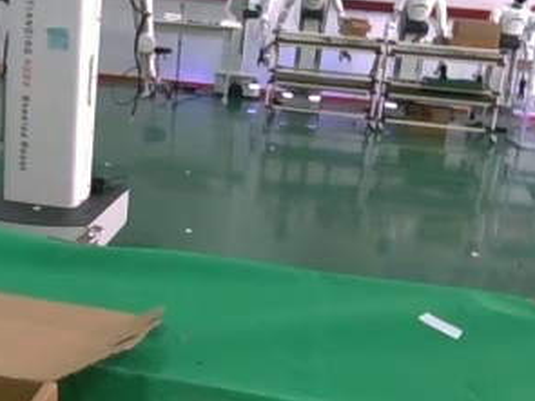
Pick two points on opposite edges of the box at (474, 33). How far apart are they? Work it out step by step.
Actual size ~ 34.0 cm
Edges: (454, 32), (499, 36)
Apparent size = sqrt((499 - 454)**2 + (36 - 32)**2) = 45 px
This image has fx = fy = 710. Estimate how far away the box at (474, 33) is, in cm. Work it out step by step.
Depth = focal length * actual size / apparent size = 710 * 34.0 / 45 = 536.4 cm
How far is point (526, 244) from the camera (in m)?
3.414
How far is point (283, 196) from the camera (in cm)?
390.9
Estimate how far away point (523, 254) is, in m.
3.274
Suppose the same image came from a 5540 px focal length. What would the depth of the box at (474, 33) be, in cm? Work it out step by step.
Depth = focal length * actual size / apparent size = 5540 * 34.0 / 45 = 4185.8 cm
